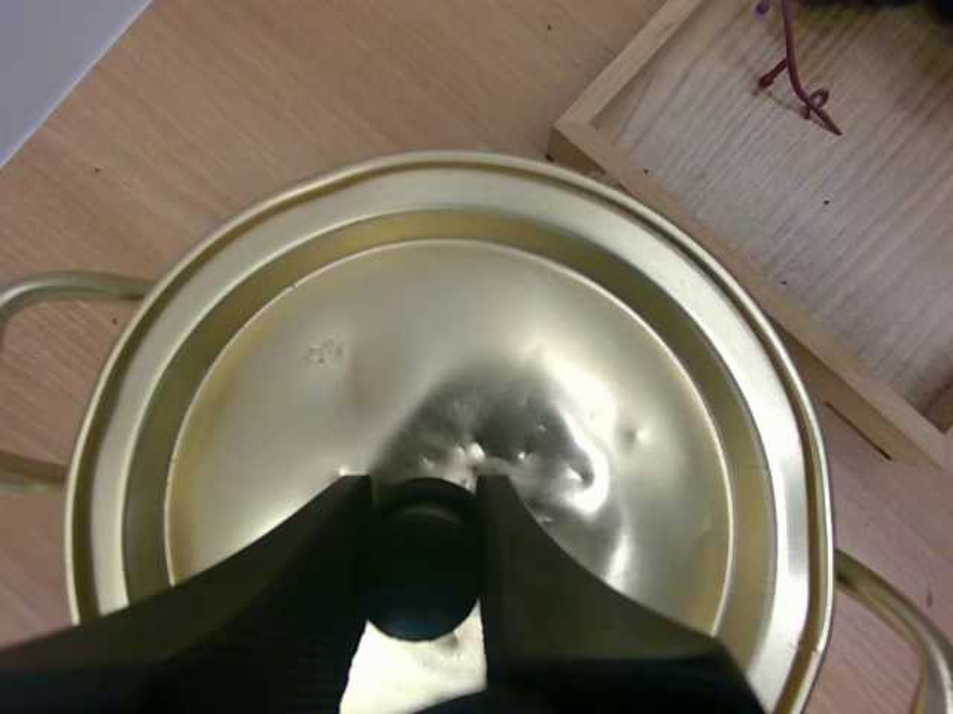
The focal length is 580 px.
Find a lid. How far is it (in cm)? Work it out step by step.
Pixel: (448, 316)
Endpoints: (110, 362), (823, 456)
Size in pixels = sqrt((823 - 110)**2 + (456 - 362)**2) = 719 px
Physical size ~ 16.0 cm
Distance = focal length * physical size / size in pixels = 580 * 16.0 / 719 = 12.9 cm
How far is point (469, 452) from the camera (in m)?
0.136
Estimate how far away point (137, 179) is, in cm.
21.0
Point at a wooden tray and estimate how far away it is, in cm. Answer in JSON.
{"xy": [828, 223], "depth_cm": 19.2}
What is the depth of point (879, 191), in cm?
19.2
